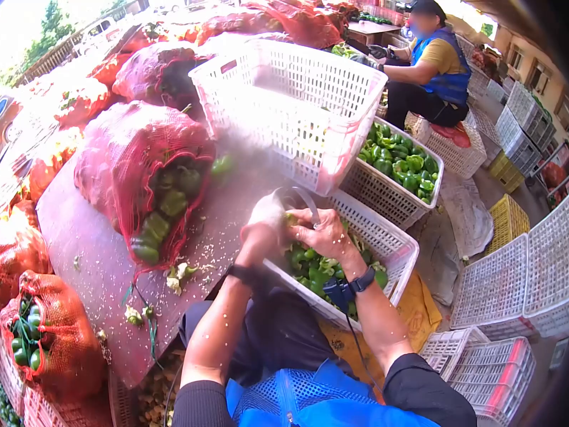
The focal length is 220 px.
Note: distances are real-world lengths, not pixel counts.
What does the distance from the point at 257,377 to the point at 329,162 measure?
54.8 cm

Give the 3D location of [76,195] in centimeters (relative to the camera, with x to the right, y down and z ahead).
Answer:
(-95.3, -9.1, 66.3)

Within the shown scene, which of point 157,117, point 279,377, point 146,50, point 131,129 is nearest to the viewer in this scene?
point 279,377

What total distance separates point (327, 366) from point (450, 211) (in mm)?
1128

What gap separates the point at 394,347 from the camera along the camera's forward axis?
0.326m

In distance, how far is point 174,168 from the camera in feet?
1.921

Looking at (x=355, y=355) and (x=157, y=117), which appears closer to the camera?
(x=157, y=117)

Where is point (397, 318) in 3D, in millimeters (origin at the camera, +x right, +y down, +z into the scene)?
(228, 201, 352)

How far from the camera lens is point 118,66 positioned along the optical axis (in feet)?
3.231

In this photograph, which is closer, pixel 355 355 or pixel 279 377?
pixel 279 377

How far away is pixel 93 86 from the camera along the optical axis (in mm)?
850

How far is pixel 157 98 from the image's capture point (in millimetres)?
747

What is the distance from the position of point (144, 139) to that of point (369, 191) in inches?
33.70

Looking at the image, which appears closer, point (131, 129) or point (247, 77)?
point (131, 129)

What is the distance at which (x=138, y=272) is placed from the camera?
454 mm

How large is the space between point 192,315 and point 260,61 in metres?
0.892

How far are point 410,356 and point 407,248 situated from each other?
46.8 centimetres

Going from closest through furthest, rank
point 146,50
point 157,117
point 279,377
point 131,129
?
1. point 279,377
2. point 131,129
3. point 157,117
4. point 146,50

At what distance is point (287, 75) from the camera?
2.337 feet

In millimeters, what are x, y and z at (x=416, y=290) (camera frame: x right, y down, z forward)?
(607, 339, 815)

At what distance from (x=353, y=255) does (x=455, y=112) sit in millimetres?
1213

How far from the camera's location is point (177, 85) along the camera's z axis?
0.760 m

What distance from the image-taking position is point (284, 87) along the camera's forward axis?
0.769 metres
